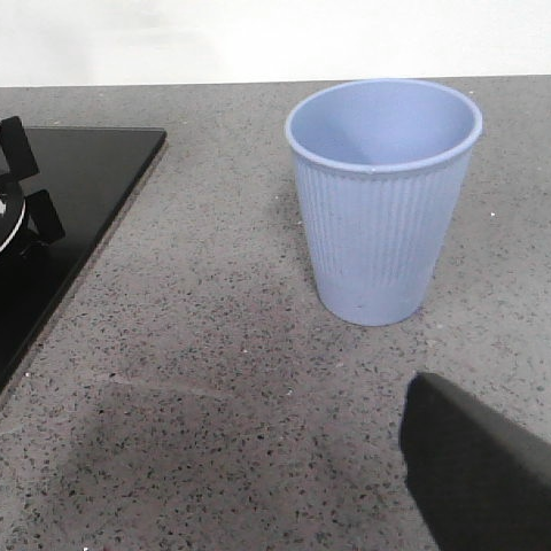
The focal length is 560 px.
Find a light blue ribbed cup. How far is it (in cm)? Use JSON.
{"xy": [382, 195], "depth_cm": 23.2}
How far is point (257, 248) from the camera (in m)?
0.37
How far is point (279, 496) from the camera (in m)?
0.24
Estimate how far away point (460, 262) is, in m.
0.33
